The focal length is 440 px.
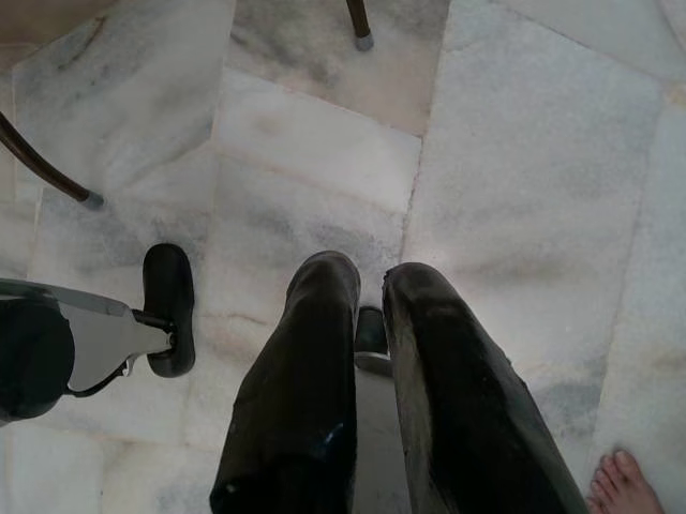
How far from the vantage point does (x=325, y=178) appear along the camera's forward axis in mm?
637

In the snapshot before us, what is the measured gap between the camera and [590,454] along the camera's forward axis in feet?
2.10

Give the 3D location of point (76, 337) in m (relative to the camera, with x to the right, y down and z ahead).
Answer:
(-0.229, 0.074, 0.372)

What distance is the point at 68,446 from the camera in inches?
25.97

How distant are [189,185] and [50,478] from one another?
0.50m

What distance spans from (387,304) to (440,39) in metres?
0.64

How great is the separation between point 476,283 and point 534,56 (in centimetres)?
34.2

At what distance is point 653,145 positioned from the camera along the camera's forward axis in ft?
2.05

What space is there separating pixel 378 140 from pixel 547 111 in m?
0.25

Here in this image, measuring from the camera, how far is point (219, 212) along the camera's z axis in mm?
643

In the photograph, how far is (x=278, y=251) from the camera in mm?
641

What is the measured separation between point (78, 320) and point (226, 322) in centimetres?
28.1

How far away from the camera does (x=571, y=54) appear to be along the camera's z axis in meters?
0.62

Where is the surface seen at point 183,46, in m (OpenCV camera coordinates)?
(-0.234, -0.306, 0.638)

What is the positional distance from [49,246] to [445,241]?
59.7 centimetres

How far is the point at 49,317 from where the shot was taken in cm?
33.2

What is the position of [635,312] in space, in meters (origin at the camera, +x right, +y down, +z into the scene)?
(0.436, 0.089, 0.634)

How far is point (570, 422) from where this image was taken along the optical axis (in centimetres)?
64.0
